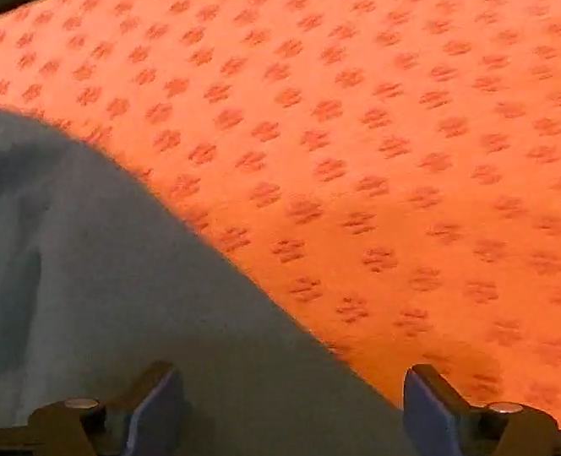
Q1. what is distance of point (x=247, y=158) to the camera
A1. 27 cm

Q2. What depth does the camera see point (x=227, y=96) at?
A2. 29 cm

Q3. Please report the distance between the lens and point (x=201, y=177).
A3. 27 cm

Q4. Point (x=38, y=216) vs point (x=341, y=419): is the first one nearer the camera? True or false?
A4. false

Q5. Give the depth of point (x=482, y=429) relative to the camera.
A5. 10 cm

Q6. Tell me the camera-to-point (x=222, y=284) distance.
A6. 21 cm

